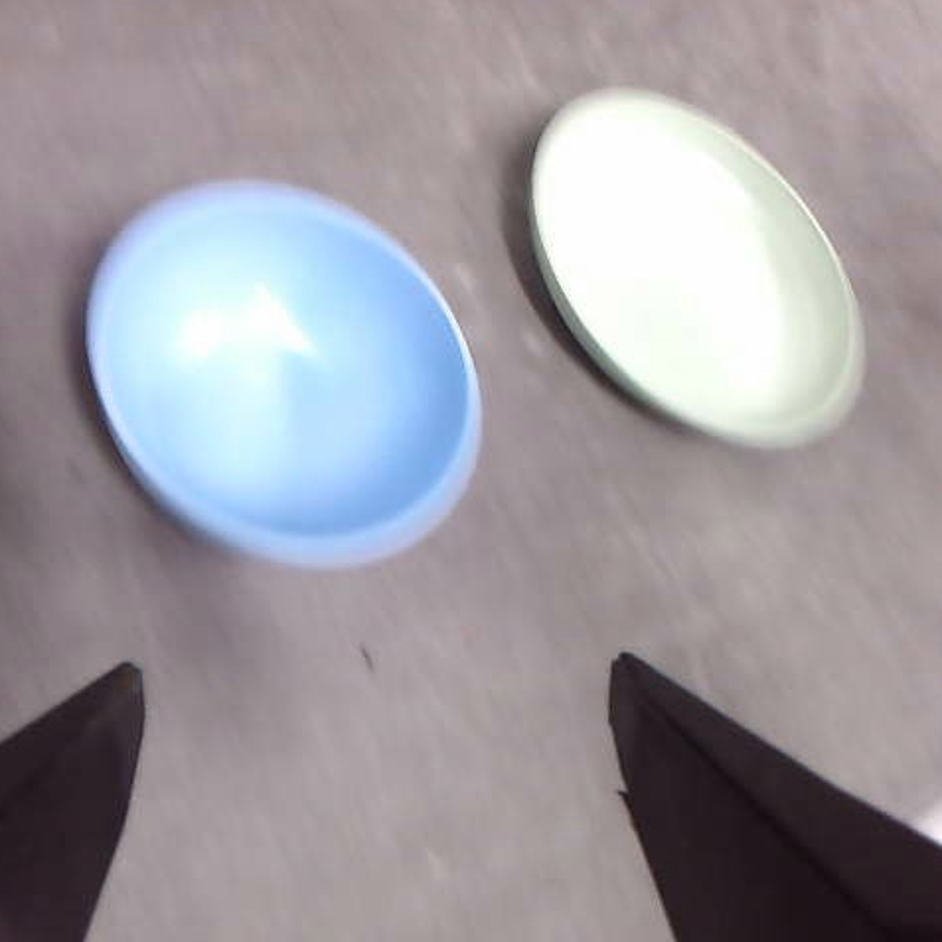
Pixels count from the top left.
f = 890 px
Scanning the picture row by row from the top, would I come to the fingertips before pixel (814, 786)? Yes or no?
Yes.
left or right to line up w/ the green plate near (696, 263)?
Right.
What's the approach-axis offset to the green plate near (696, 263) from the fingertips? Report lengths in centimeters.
40.3cm.
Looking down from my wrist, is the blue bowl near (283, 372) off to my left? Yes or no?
Yes.
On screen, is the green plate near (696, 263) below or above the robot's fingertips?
Above.
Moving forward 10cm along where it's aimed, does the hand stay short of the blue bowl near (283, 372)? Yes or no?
Yes.
